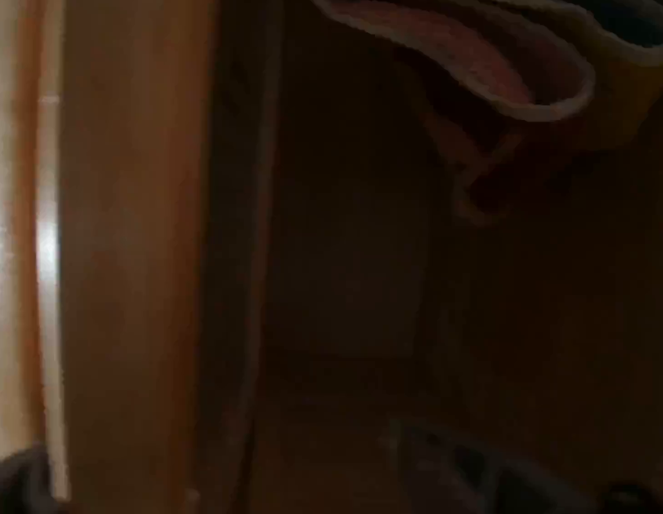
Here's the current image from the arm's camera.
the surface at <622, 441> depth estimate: 162 millimetres
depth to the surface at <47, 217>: 58 millimetres
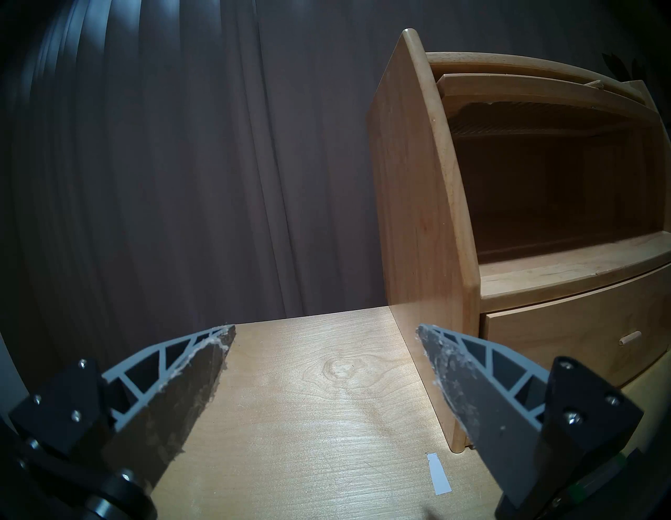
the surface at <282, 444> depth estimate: 266 millimetres
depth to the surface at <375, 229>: 1058 millimetres
